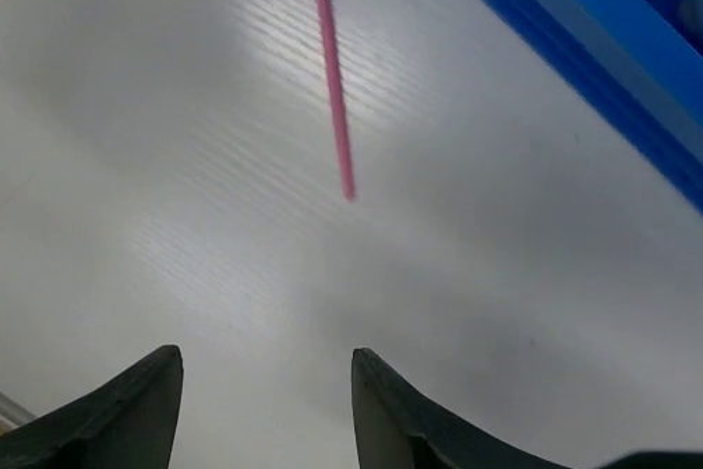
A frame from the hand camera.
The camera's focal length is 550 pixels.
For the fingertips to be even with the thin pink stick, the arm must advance fifteen centimetres.
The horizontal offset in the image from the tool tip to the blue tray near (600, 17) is eight centimetres to the right.
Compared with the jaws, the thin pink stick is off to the right.
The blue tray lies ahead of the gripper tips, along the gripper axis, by six centimetres.
